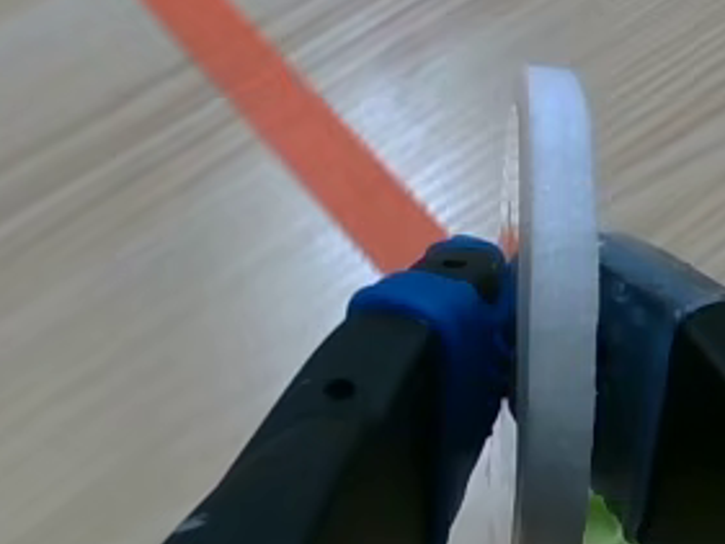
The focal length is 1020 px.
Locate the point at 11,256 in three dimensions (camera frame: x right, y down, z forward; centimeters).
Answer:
(-8.5, -0.4, 25.5)

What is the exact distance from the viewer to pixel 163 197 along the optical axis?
0.259 metres

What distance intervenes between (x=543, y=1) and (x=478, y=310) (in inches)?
6.74

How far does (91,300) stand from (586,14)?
0.500 feet

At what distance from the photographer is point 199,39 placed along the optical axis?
0.938ft

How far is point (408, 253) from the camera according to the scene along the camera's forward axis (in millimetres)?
244

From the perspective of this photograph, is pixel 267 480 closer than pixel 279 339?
Yes

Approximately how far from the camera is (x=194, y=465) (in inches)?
8.76

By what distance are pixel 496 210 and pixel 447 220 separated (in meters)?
0.012

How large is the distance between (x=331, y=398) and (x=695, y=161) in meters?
0.166

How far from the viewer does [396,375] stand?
0.117 meters

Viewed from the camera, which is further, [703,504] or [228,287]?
[228,287]

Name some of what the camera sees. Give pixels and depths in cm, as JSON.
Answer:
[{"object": "white leaf card", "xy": [550, 349], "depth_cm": 11.9}]

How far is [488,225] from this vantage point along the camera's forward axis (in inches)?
9.68

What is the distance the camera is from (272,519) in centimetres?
9.3

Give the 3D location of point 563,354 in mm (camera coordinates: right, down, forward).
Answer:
(24, 10, 119)

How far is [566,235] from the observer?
4.81 inches

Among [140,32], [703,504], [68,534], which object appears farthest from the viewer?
[140,32]
